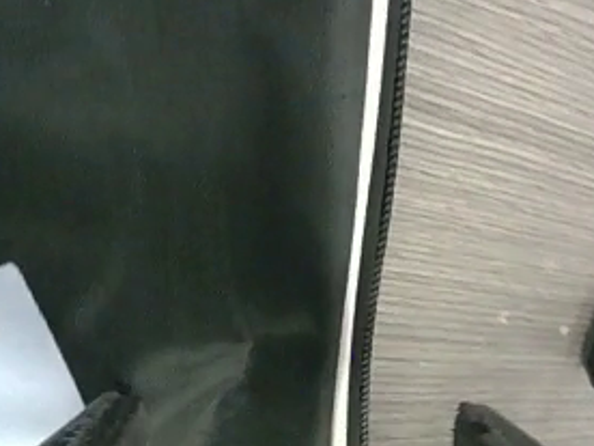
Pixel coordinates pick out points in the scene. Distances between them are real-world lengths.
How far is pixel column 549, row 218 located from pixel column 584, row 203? Around 0.015 metres.
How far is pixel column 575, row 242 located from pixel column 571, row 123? Around 0.044 metres.
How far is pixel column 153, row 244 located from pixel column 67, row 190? Around 0.020 metres.
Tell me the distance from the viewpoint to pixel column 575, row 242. Around 0.271 metres.
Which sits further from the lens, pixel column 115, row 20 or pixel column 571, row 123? Pixel column 571, row 123.
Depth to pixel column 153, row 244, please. Around 0.172 metres.
